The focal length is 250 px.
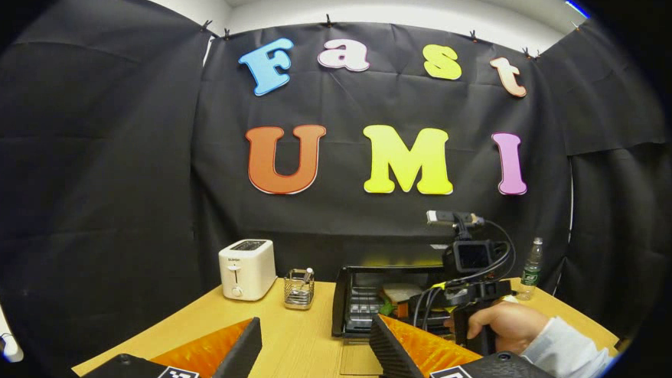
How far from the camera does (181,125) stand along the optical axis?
0.771 meters

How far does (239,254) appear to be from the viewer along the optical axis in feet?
1.819

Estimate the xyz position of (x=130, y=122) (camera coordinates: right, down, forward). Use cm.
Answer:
(-67.2, -28.1, 57.3)

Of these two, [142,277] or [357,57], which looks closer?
[142,277]

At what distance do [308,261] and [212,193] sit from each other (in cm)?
46.5

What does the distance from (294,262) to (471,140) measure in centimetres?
88.2

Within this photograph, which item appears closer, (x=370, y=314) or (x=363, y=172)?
(x=370, y=314)

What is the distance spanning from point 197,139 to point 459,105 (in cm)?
109.6

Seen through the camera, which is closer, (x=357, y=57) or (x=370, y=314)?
(x=370, y=314)

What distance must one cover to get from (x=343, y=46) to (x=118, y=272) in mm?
1365

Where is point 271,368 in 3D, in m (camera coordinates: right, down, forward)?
(-0.106, 0.346, 0.299)

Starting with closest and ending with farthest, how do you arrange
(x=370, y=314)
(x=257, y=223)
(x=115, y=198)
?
1. (x=370, y=314)
2. (x=115, y=198)
3. (x=257, y=223)

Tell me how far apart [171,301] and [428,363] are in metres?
0.963

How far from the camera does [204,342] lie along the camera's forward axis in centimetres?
8.7

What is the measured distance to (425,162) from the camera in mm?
878

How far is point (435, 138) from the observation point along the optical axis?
891 mm

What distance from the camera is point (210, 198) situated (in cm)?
86.3

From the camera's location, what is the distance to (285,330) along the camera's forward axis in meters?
0.437

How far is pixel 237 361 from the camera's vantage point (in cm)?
8.1

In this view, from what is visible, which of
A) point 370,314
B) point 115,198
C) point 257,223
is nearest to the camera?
point 370,314

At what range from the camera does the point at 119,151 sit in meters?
0.549

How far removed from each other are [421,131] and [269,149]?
1.938ft

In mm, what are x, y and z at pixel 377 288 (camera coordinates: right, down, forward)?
(115, 298, 593)
